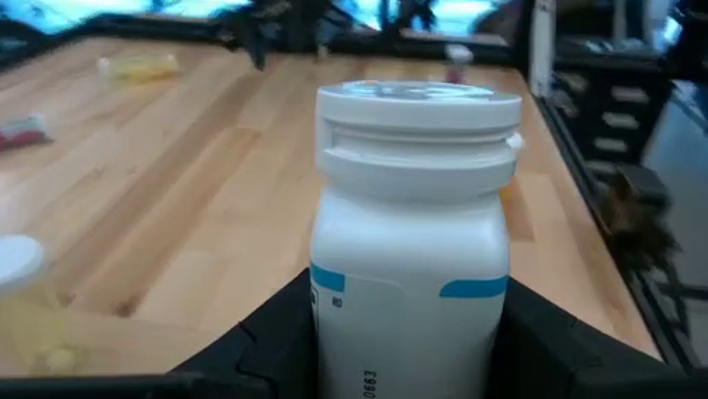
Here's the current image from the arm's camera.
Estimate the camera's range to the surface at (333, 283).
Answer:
It's roughly 77 mm from the lens.
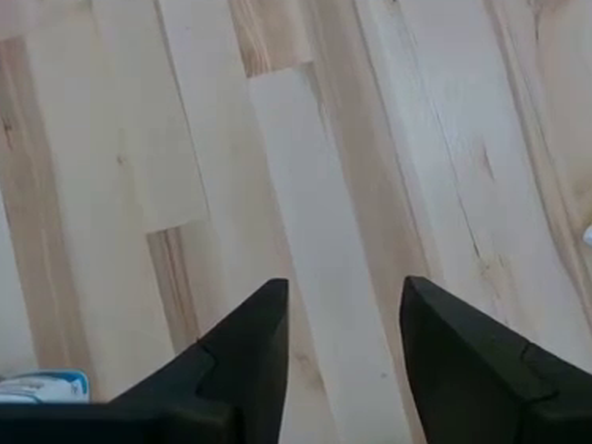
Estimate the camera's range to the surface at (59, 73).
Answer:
It's roughly 335 mm from the lens.
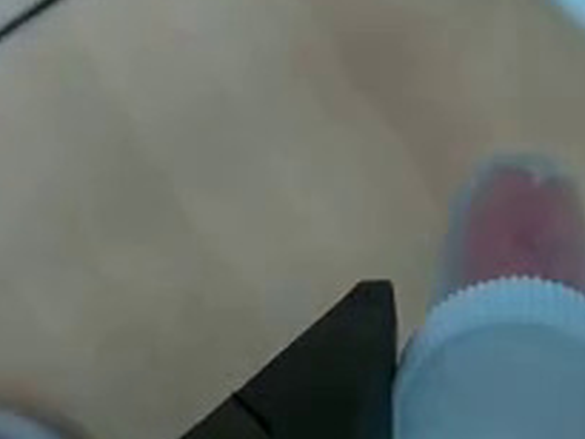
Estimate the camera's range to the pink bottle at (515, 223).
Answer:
It's roughly 117 mm from the lens.
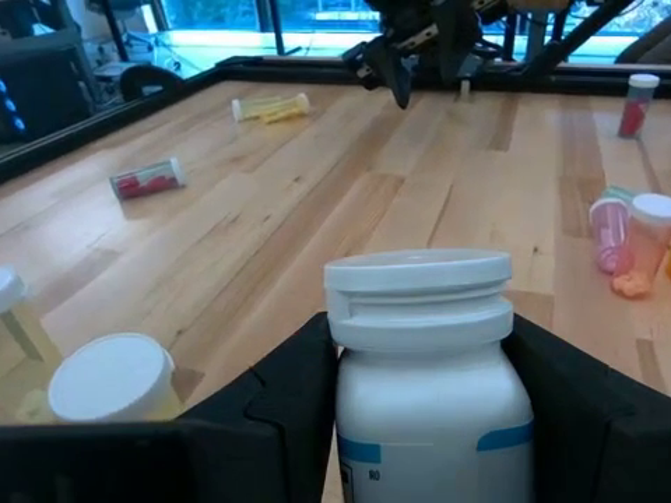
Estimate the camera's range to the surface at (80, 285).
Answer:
It's roughly 334 mm from the lens.
